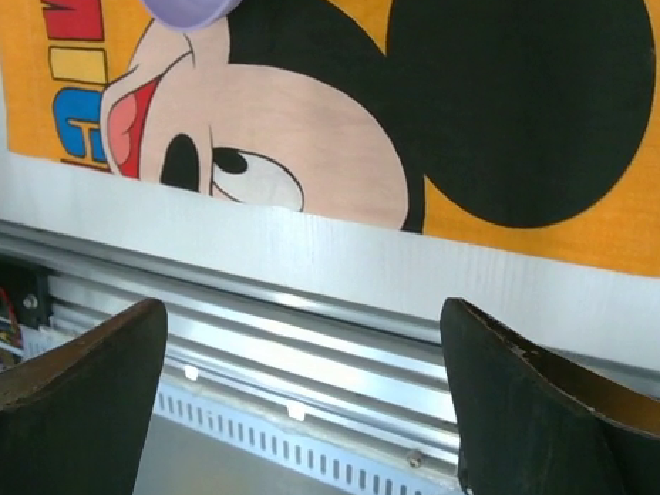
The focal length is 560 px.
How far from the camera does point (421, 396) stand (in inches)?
14.76

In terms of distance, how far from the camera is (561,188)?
0.961 feet

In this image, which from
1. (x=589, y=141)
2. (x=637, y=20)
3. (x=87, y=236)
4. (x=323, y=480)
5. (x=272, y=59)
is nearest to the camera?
(x=637, y=20)

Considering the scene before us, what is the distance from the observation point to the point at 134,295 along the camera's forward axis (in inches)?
18.97

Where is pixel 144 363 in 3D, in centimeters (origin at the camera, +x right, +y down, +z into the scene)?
(-4.3, 2.7, 12.7)

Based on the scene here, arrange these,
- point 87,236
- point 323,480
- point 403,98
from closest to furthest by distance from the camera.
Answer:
point 403,98
point 323,480
point 87,236

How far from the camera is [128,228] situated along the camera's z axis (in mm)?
460

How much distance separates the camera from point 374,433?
0.40 meters

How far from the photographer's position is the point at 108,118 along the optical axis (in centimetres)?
43.0

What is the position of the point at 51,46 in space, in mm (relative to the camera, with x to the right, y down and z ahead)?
(-226, -163, 438)

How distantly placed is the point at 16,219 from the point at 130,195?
17.0 cm

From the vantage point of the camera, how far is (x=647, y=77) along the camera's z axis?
0.851ft

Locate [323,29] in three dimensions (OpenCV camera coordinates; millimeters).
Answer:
(-4, -129, 325)

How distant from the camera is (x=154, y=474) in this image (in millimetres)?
544

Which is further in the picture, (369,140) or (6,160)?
(6,160)

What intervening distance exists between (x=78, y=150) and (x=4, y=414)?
0.43 meters

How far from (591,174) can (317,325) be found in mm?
204

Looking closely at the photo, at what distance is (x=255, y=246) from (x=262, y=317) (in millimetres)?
57

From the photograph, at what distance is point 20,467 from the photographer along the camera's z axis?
74 millimetres

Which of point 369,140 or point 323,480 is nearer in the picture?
point 369,140

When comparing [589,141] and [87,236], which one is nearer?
[589,141]

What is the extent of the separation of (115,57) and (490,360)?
1.281ft

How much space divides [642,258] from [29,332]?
22.05 inches
